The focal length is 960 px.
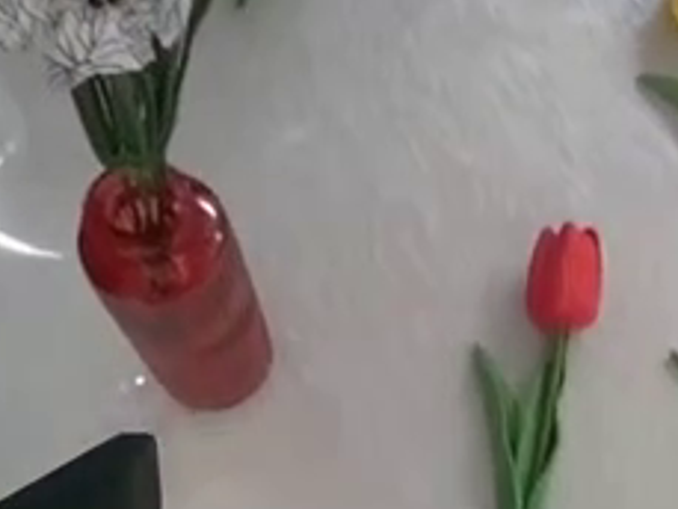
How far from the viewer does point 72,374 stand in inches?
16.86

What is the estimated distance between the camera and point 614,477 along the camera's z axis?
389mm

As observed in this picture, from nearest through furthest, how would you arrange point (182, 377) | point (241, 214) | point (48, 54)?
point (48, 54) → point (182, 377) → point (241, 214)

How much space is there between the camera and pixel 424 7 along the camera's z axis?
510 mm

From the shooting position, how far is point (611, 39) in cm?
49.3

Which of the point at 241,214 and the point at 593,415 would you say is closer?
the point at 593,415

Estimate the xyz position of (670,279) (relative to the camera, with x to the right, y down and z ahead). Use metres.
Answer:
(0.150, 0.011, 0.429)

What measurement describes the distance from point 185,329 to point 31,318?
135 millimetres

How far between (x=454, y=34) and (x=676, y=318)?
186 mm

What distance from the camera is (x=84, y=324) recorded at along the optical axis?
439 millimetres

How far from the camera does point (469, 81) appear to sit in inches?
19.15

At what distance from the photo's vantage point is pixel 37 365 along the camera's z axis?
16.97 inches

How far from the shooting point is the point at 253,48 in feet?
1.657

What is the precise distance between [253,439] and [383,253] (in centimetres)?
10.5

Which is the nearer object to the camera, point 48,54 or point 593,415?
point 48,54

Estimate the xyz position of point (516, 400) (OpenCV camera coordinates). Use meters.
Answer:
(0.076, 0.063, 0.405)

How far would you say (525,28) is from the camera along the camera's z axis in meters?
0.500

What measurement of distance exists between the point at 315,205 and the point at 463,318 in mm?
90

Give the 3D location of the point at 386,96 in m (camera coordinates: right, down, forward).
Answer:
(0.024, -0.079, 0.486)

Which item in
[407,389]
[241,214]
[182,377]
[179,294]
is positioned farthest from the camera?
[241,214]

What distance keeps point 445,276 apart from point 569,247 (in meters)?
0.061

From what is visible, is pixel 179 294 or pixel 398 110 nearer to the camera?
pixel 179 294

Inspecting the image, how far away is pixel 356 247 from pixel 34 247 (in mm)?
152
